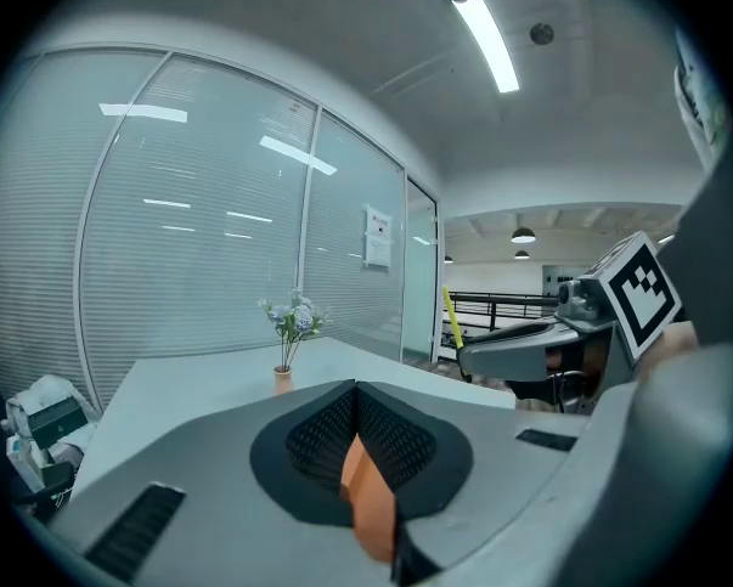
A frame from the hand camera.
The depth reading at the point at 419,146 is 2.05 m.
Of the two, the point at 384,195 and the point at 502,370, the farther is the point at 384,195.
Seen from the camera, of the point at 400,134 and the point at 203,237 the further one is the point at 400,134.
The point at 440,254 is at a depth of 2.56 m.
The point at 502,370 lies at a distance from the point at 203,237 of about 1.03 m.
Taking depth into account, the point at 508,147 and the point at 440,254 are 1.97 m apart.
